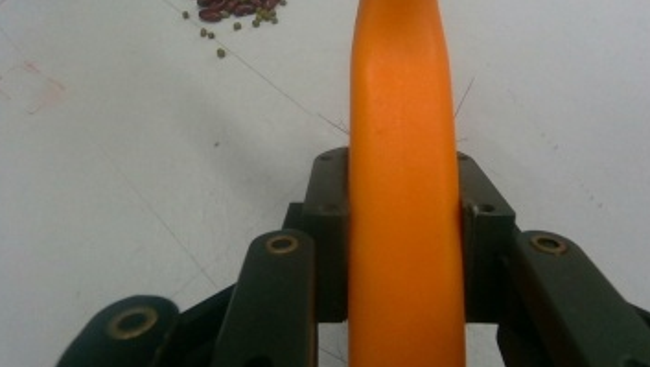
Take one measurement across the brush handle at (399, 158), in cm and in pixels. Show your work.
Real span ≈ 2.3 cm
Edges: (348, 158), (455, 158)
Apparent span = 455 - 348 = 107 px
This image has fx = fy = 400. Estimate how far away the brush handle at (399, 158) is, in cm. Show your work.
Distance from the camera = focal length * real span / apparent span = 400 * 2.3 / 107 = 8.6 cm
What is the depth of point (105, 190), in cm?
20.1
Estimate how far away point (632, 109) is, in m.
0.217
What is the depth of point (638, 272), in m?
0.174
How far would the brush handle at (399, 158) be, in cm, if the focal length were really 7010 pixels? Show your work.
Distance from the camera = focal length * real span / apparent span = 7010 * 2.3 / 107 = 150.7 cm
